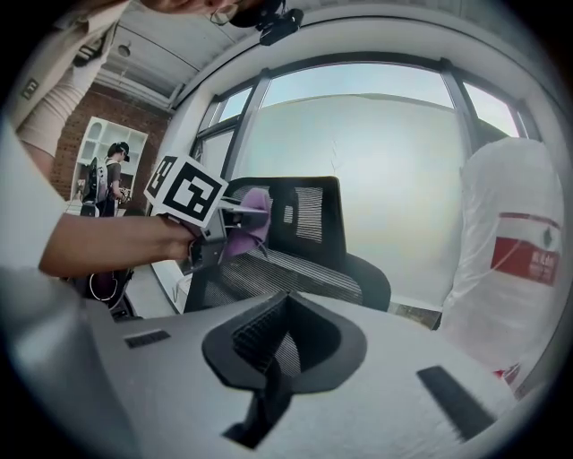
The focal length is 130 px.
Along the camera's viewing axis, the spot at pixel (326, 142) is 75.0 centimetres out.
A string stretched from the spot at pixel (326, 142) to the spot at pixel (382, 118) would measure 38.8 centimetres.
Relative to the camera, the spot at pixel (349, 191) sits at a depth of 69.2 centimetres.
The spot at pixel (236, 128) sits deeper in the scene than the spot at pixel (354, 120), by 30.6 centimetres.
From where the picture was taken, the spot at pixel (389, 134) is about 57.8 centimetres away.
